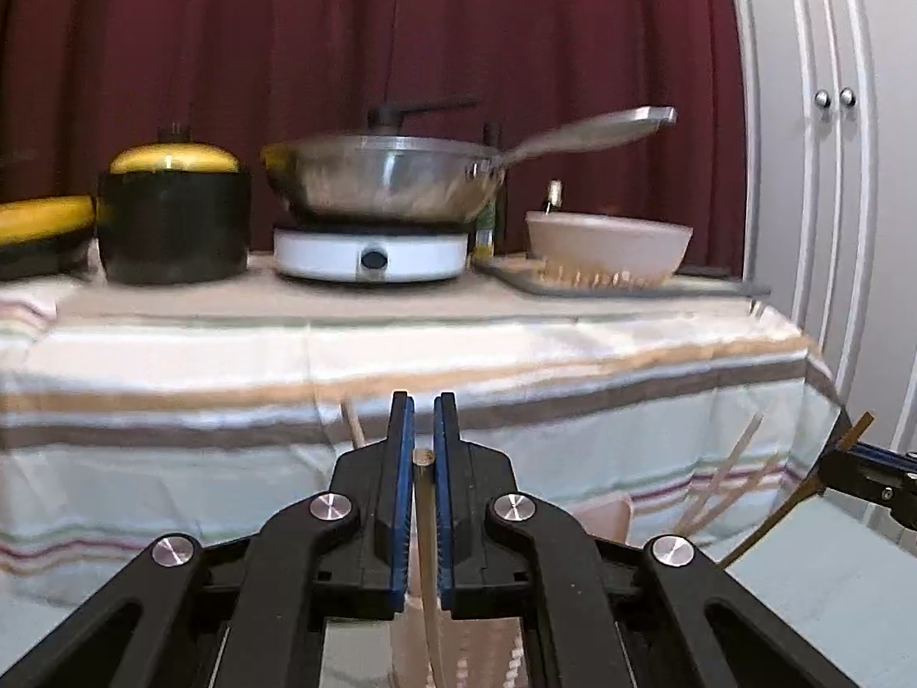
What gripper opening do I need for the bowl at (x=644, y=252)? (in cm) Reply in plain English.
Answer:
To fit around the bowl at (x=644, y=252), the fingers should spread 7.1 centimetres.
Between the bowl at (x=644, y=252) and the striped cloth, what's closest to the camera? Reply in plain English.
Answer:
Of the bowl at (x=644, y=252) and the striped cloth, the lower depth value goes to the striped cloth.
